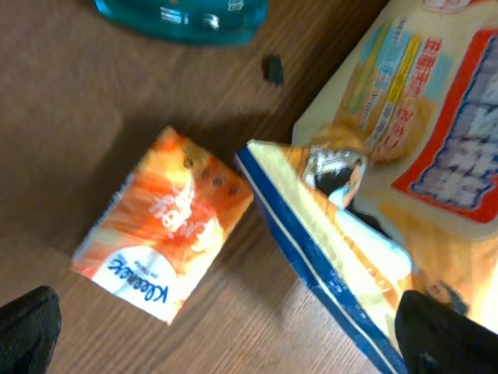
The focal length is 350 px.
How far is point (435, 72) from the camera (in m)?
0.164
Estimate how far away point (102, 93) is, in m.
0.174
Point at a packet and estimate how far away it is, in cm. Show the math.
Pixel: (149, 249)
Edges: (117, 295), (212, 156)
Apparent span = sqrt((212 - 117)**2 + (295 - 156)**2) = 168 px
True span ~ 6.9 cm
Depth = focal length * true span / apparent span = 350 * 6.9 / 168 = 14.4 cm
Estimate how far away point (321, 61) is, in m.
0.199
